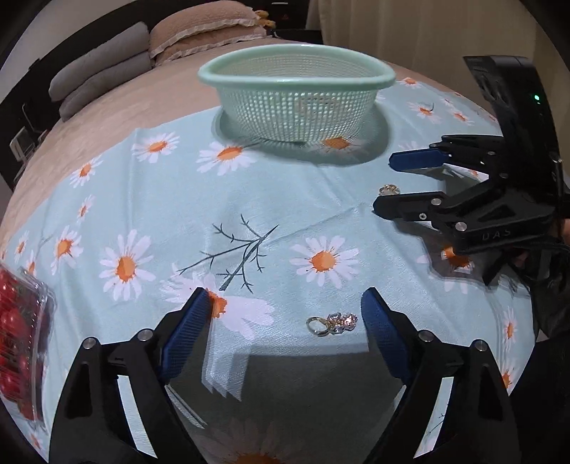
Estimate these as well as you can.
Find the distance between pixel 254,191 and the camera. Reply in plain English.
Answer: I'd say 164mm.
Tell me the distance from the viewpoint to pixel 389,354. Reply in plain English.
Answer: 72mm from the camera.
With pixel 174,306 as zero, what's the depth of pixel 142,111? Reply in plain English.
Answer: Estimated 178mm.
how far pixel 174,306 from pixel 310,232
Reply in plain English.
Answer: It's about 97mm.
is pixel 310,232 further away than 210mm from cam
Answer: No
what depth is pixel 167,231 at
Reply in plain English.
Answer: I'd estimate 144mm.
i need the depth for pixel 259,86
Reply in plain English.
Answer: Estimated at 128mm.
What's the distance between pixel 259,86 and pixel 254,191? Reply in plain English.
Answer: Approximately 79mm.
